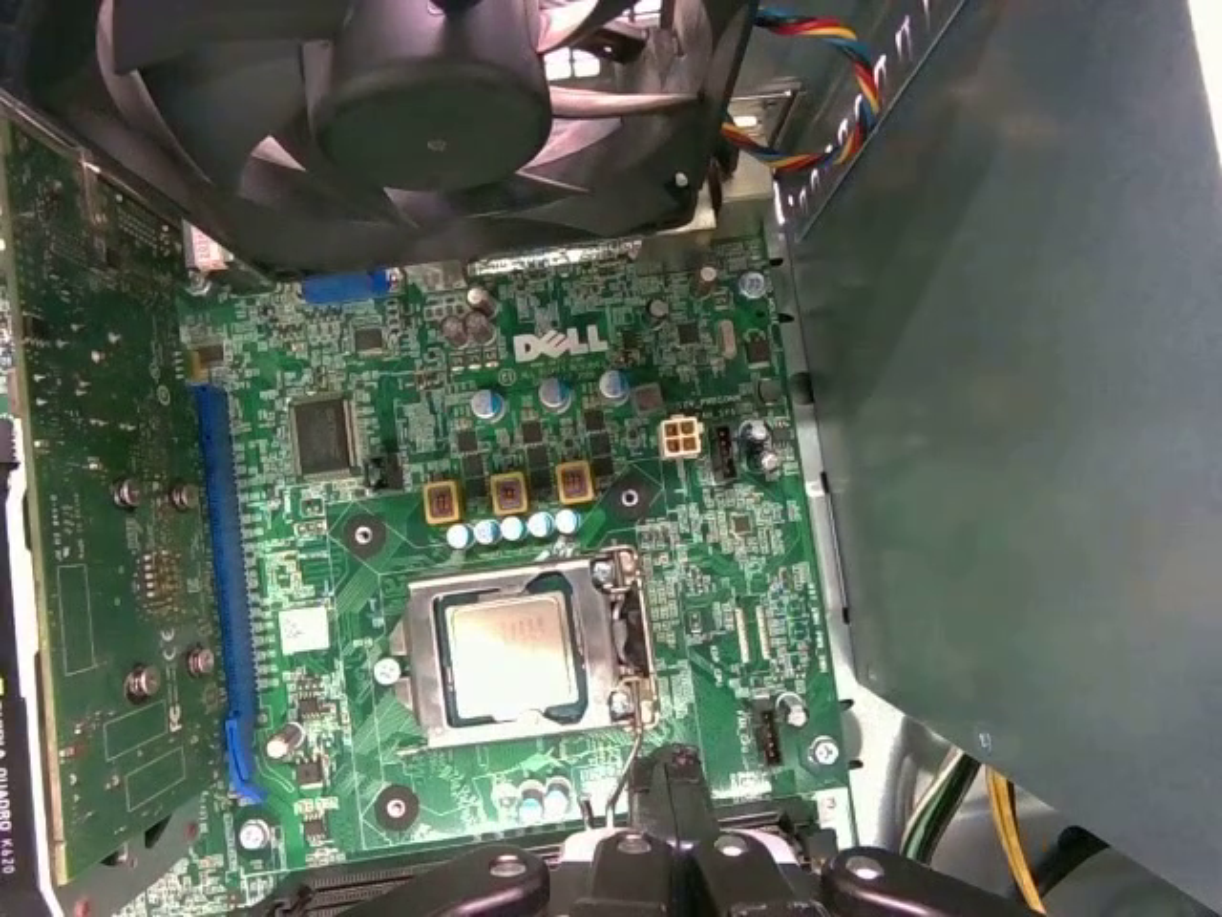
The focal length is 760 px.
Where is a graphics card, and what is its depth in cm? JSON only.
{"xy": [79, 480], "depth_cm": 15.2}
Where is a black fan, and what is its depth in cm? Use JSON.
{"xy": [421, 115], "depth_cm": 11.3}
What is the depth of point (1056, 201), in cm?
10.2
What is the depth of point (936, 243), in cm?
13.8
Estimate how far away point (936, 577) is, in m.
0.158
